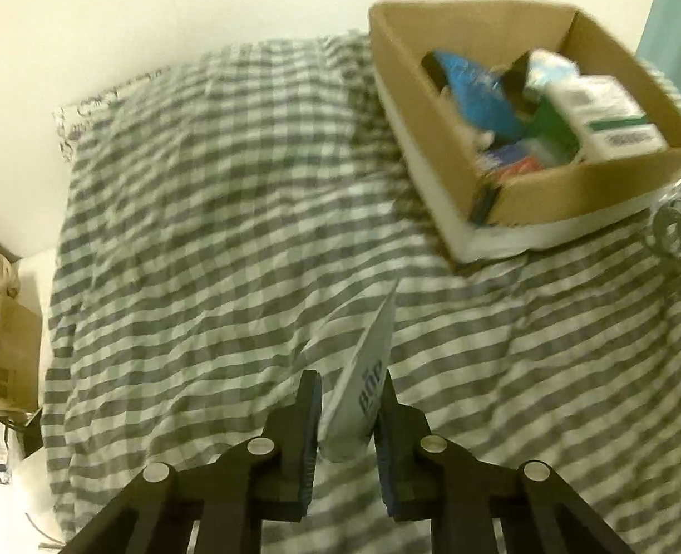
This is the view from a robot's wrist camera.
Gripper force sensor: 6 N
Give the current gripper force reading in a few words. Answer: 6 N
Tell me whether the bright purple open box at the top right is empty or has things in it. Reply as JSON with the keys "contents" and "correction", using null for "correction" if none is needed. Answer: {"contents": "has things in it", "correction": "The open box is brown and white, not bright purple."}
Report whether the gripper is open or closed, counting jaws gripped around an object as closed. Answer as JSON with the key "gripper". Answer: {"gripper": "closed"}
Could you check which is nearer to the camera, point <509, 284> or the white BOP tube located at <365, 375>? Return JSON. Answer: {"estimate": "white BOP tube located at <365, 375>"}
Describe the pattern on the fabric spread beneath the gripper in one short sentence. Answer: The fabric has a checked pattern of dark grey and pale squares.
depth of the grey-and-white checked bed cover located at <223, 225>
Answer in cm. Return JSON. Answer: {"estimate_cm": 20.6}
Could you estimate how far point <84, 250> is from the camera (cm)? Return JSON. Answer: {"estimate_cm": 20.4}
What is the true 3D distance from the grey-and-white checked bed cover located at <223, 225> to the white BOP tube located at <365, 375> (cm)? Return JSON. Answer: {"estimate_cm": 15.5}
